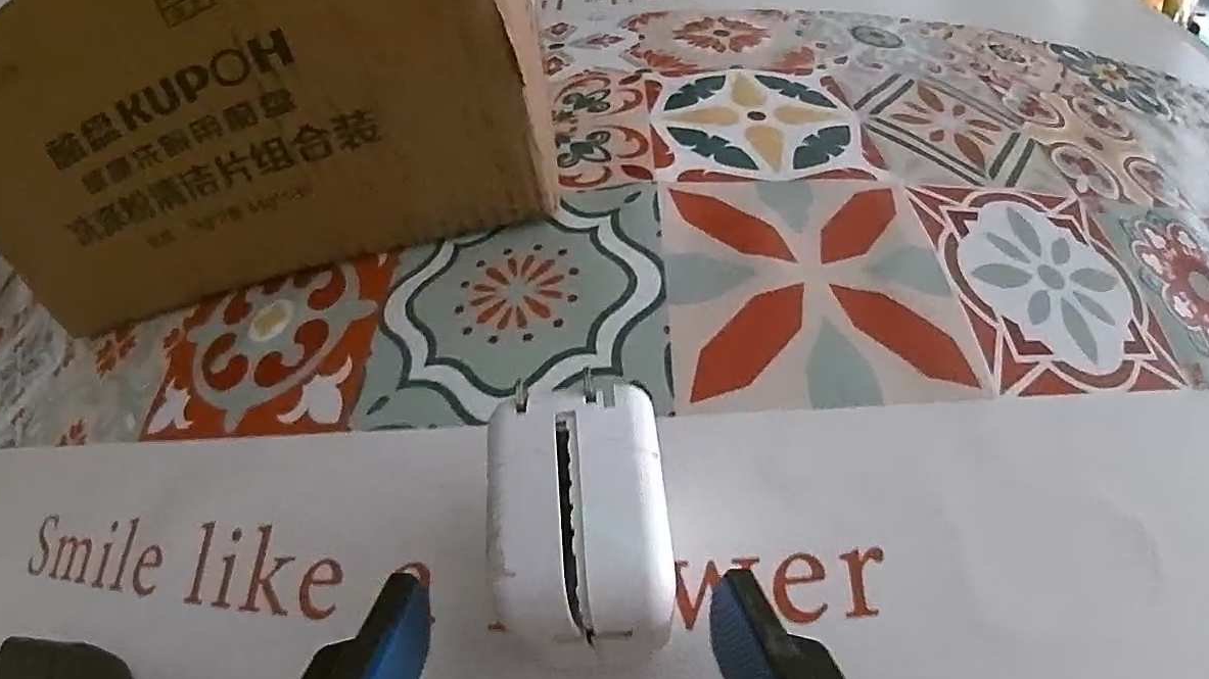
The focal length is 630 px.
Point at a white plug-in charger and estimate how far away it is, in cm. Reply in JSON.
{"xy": [584, 570], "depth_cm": 9.4}
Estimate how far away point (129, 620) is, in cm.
14.8
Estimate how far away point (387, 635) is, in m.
0.095
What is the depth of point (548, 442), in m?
0.106
